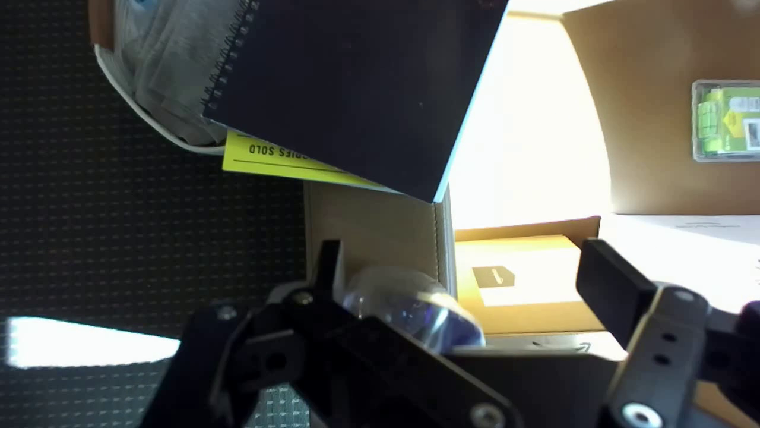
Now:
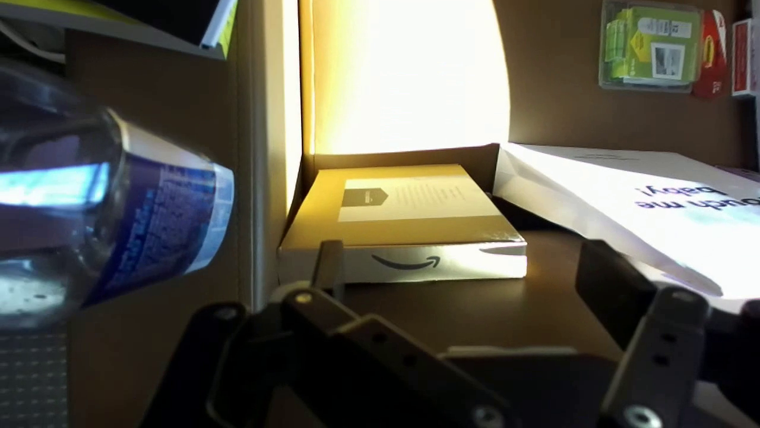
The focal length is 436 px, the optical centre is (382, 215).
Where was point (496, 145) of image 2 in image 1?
[598, 217]
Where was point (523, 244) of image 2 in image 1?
hidden
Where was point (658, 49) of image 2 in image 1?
[750, 124]
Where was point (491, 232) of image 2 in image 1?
hidden
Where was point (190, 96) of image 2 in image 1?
[401, 227]
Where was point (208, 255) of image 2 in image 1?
hidden
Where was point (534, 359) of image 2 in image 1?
on the gripper
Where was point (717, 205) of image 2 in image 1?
out of view
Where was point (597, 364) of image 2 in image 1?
on the gripper
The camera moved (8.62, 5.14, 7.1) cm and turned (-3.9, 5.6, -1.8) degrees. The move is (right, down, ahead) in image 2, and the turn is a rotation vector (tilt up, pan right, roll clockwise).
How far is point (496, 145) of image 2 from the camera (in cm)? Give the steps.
In image 1: (598, 217)
Lens distortion: small
Corrected for the turn = (598, 217) rotated by (3.9, -5.6, 1.8) degrees = (548, 194)
Shift in x = 548 - 496 = 52 px
Pixels from centre = 548 - 382 = 166 px
Depth = (focal length · move right - pixels from centre · move ahead) / shift = (436 · 8.62 - 166 · 7.1) / 52 = (3758.32 - 1178.6) / 52 = 2579.72 / 52 = 49.6 cm
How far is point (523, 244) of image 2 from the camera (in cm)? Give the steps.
In image 1: hidden, so can't triangulate
Depth by eye ≈ 28.9 cm
